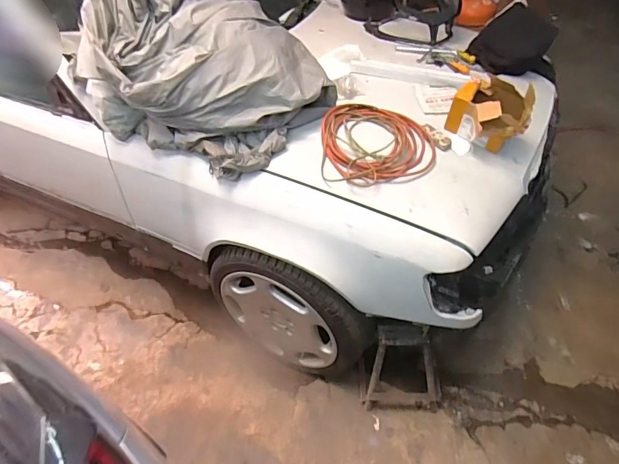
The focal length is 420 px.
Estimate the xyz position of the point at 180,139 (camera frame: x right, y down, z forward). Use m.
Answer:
(-0.399, -0.285, 1.335)

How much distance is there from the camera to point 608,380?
5.361 feet

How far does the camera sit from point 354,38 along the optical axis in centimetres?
181.9

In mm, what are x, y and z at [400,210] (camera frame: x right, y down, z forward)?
(258, -60, 1175)

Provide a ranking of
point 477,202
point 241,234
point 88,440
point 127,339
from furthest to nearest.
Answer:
1. point 127,339
2. point 241,234
3. point 477,202
4. point 88,440

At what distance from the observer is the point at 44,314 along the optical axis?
2024 mm

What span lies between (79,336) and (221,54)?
1.44m

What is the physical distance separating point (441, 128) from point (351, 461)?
3.924ft

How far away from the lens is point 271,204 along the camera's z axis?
125.8cm

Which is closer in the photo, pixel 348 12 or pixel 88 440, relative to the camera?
pixel 88 440

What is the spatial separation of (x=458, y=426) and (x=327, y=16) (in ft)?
6.16

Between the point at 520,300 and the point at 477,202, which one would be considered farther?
the point at 520,300

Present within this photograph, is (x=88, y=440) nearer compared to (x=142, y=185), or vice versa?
(x=88, y=440)

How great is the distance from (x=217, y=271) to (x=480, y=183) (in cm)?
94.5

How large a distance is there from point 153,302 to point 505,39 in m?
1.90

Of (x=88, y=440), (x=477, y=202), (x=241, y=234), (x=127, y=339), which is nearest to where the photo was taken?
(x=88, y=440)

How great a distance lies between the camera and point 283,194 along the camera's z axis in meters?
1.26

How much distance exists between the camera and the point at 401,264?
45.52 inches

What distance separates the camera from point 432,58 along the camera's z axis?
1.72m

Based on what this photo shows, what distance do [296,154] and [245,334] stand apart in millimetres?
837

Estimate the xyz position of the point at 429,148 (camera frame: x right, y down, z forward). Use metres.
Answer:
(0.375, -0.260, 1.310)

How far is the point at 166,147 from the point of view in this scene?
1364 millimetres

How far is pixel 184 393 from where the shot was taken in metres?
1.68
